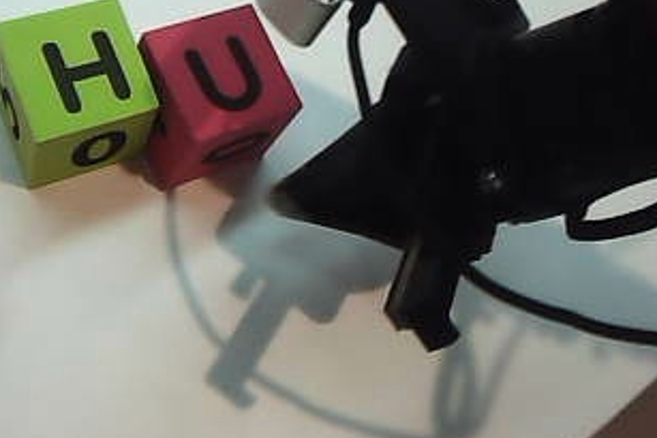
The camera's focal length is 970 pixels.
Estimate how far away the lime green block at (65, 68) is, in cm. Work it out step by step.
Real size ≈ 6.5 cm
Endpoints: (47, 11), (98, 165)
Size in the image = √((98 − 47)² + (165 − 11)²) = 162 px
Depth = focal length × real size ÷ size in the image = 970 × 6.5 ÷ 162 = 38.9 cm
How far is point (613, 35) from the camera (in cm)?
28.9
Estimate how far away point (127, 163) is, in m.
0.413
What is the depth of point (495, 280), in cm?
43.5
